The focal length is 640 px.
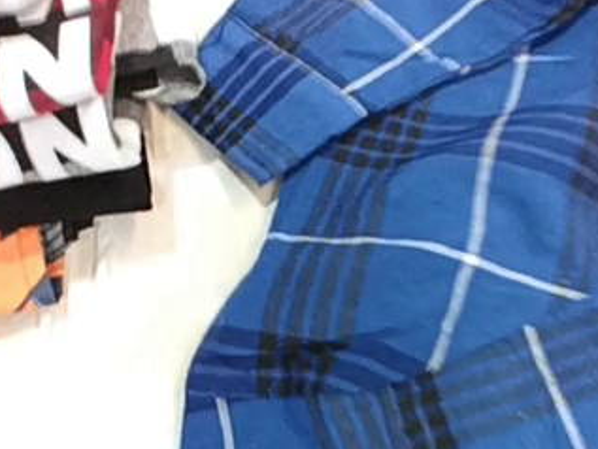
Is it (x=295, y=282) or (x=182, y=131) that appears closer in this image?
(x=295, y=282)

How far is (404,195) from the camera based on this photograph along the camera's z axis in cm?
24.9

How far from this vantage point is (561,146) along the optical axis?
0.243 meters

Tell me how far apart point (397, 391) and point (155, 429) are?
0.320 ft

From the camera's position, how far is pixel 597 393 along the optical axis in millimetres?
219

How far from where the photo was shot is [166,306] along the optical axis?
0.870 feet

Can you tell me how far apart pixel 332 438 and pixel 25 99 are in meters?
0.157

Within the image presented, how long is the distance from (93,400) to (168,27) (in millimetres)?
161

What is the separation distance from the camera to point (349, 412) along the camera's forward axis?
0.227 m

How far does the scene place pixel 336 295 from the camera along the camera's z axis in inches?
9.34

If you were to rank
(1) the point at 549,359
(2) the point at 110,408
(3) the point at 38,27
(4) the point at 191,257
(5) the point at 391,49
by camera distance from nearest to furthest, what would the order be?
(3) the point at 38,27 → (1) the point at 549,359 → (2) the point at 110,408 → (4) the point at 191,257 → (5) the point at 391,49

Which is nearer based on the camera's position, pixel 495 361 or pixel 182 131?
pixel 495 361

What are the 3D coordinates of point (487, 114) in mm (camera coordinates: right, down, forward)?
(82, -50, 273)

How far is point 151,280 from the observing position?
27.2 centimetres

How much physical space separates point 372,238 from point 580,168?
9.0cm

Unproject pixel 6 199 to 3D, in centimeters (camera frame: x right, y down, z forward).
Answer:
(-11.6, -1.2, 23.8)

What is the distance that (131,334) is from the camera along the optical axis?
262 millimetres

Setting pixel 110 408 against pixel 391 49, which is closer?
pixel 110 408

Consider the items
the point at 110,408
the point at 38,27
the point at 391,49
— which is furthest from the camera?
the point at 391,49

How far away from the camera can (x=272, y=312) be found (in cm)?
24.0

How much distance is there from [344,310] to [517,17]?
17.3 cm

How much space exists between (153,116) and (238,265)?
0.312 ft

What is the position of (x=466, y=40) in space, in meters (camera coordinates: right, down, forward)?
(0.079, -0.091, 0.296)
